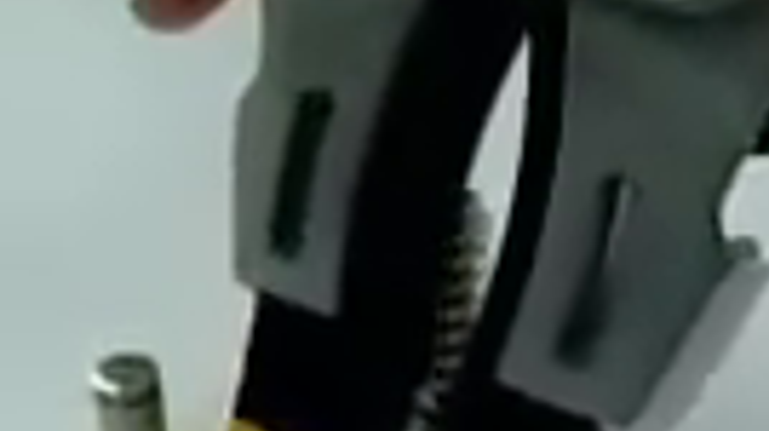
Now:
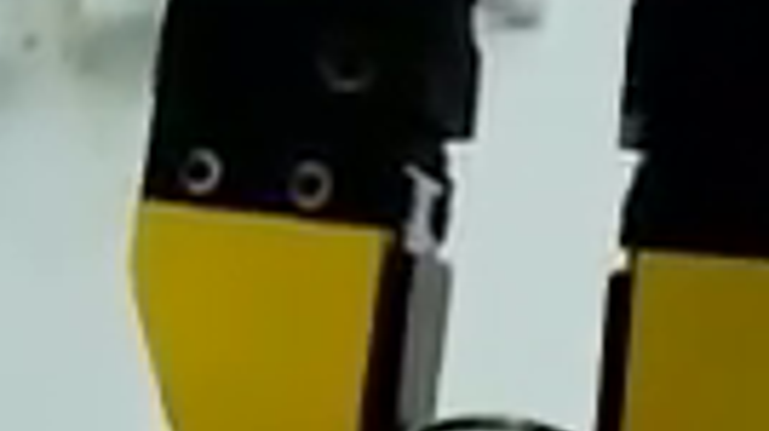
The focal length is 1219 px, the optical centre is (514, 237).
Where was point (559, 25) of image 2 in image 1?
out of view
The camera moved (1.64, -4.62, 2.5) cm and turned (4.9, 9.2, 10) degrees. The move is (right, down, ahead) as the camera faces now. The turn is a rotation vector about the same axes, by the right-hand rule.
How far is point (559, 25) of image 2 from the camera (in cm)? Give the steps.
Match in image 1: out of view, so can't triangulate
Depth by eye: about 92.2 cm
